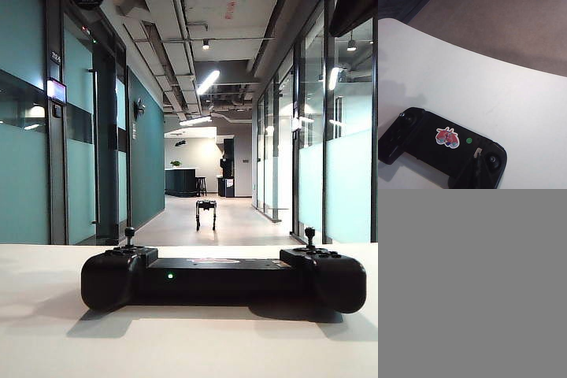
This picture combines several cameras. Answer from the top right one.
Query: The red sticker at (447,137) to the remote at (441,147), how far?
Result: 19 mm
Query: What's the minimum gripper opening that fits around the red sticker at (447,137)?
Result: 39 mm
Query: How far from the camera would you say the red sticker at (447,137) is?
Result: 307 mm
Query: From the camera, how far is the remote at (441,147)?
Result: 298 mm
